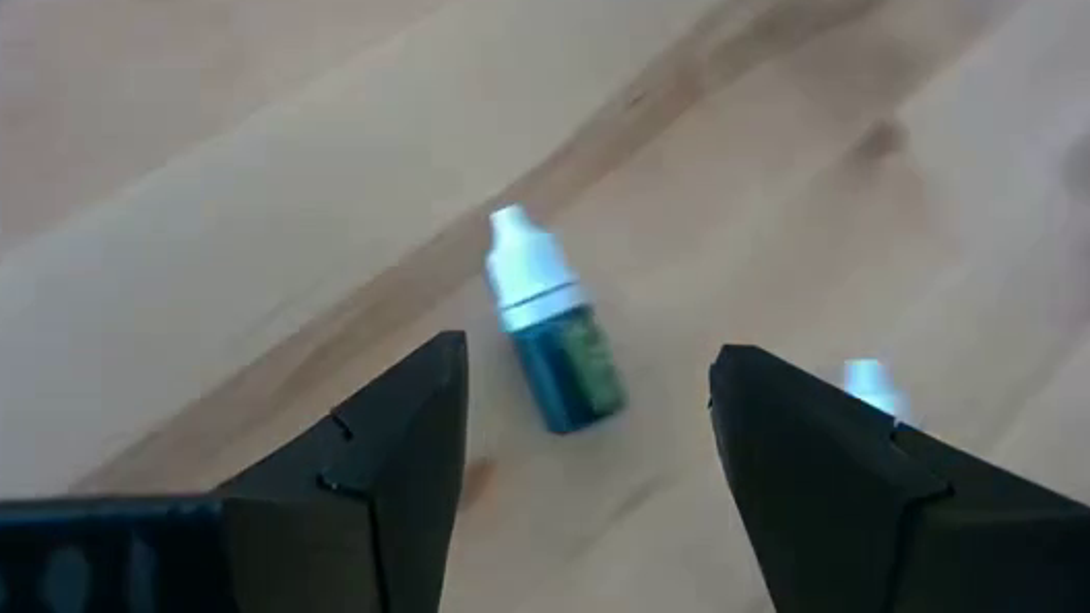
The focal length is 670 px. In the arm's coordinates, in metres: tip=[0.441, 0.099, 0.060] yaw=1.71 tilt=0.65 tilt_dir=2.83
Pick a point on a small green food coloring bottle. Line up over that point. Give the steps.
Small green food coloring bottle: pixel (554, 337)
Going straight down, the gripper lands at: (541, 375)
Gap right in the image ≈ 0.003 m
Gap up in the image ≈ 0.008 m
Image right, in the arm's axes = (cos(yaw), sin(yaw)) = (cos(1.71), sin(1.71)) = (-0.139, 0.990)
Image up, in the arm's axes = (-sin(yaw), cos(yaw)) = (-0.990, -0.139)
Move = gap right × image right + gap up × image up = 0.003 × (-0.139, 0.990) + 0.008 × (-0.990, -0.139) = (-0.008, 0.002) m
New position = tip + move = (0.441, 0.099) + (-0.008, 0.002) = (0.433, 0.101) m
Length of the move = √((-0.008)² + 0.002²) = 0.008 m
Already lined up (within 0.02 m)? 0.008 < 0.02, so yes
